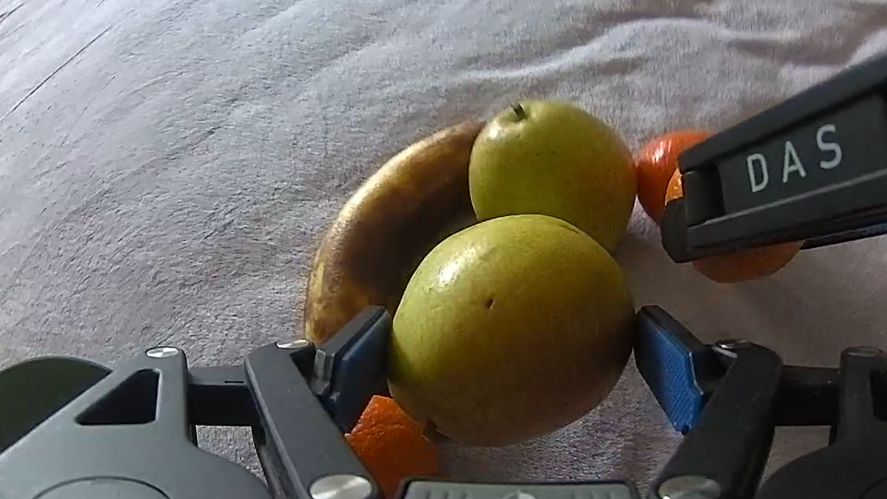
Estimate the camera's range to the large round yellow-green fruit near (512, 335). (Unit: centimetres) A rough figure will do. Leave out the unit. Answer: 12
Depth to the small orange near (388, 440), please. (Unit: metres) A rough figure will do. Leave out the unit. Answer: 0.17
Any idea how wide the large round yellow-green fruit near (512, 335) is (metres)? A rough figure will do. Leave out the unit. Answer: 0.05
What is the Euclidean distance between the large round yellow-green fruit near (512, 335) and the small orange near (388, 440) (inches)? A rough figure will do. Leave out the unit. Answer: 3
